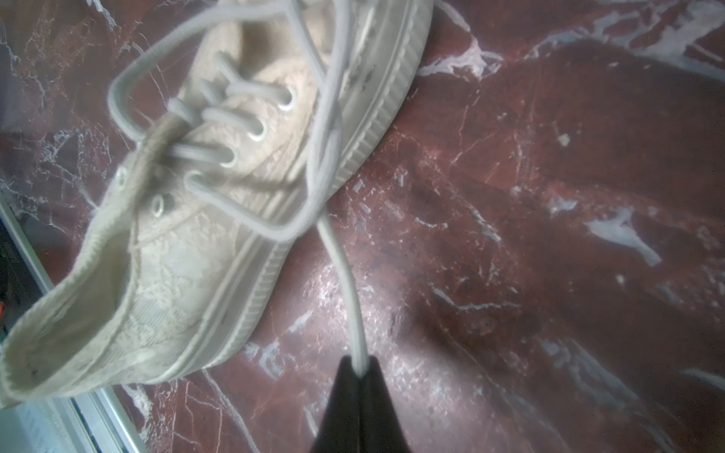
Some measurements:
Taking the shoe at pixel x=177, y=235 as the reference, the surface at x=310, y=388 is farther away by 0.05m.
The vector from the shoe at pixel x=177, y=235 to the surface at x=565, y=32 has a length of 0.18m.
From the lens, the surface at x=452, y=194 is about 0.12m away.
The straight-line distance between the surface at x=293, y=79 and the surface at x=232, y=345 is 0.14m.
